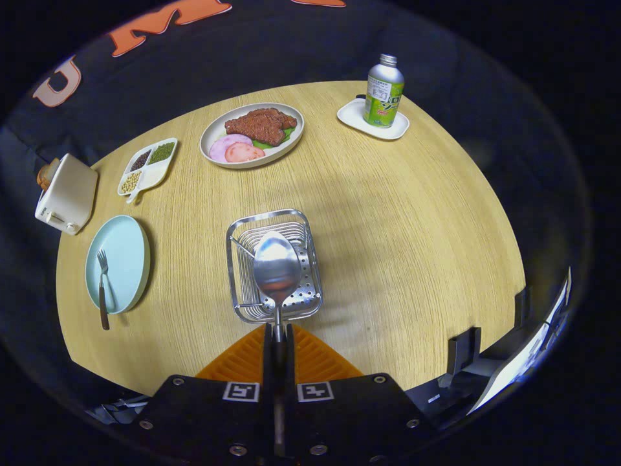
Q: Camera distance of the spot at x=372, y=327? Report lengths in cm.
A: Approx. 23.9 cm.
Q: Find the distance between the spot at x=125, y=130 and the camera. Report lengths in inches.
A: Approx. 18.5 in.
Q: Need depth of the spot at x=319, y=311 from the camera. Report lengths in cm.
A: Approx. 25.0 cm.
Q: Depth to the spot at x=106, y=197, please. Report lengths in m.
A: Approx. 0.356 m.
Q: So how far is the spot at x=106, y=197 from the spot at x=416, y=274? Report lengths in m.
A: Approx. 0.710 m.
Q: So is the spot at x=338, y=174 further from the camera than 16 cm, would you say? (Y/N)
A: Y.
